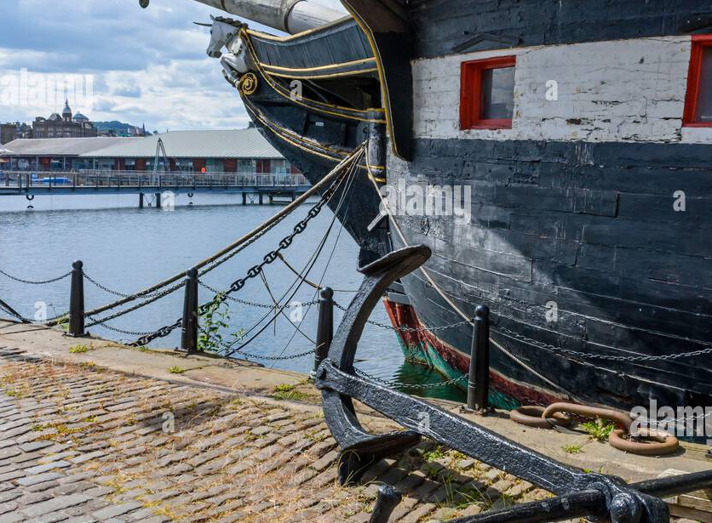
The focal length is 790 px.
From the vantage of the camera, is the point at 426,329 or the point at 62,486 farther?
the point at 426,329

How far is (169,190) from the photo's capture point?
65.4 metres

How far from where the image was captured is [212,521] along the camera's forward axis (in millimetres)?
4447

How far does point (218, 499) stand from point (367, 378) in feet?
3.71

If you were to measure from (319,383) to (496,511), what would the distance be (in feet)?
7.61

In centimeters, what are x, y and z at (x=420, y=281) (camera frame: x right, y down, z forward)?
(76, 24, 927)

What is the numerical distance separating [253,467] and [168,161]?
74.3 m

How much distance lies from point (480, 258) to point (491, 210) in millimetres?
531

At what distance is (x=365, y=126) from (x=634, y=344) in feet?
21.5

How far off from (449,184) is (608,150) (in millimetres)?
2185

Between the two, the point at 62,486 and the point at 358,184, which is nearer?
the point at 62,486

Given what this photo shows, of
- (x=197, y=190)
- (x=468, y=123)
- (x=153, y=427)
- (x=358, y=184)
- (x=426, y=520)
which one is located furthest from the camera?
(x=197, y=190)

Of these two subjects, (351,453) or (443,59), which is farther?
(443,59)

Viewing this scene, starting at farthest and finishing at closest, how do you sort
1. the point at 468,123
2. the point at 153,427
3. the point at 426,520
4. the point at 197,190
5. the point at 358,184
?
the point at 197,190
the point at 358,184
the point at 468,123
the point at 153,427
the point at 426,520

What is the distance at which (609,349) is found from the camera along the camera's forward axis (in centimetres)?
658

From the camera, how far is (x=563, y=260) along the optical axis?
270 inches

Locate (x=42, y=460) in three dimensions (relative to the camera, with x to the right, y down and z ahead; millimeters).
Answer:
(-2101, 1339, 5570)

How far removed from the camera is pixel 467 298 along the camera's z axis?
826 centimetres

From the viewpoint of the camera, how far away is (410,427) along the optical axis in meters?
4.01

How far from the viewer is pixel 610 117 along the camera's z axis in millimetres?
6457

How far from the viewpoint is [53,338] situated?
10.1 m

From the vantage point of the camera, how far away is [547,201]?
7.03m

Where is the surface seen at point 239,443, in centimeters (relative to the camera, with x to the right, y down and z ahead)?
(-81, 129, 572)
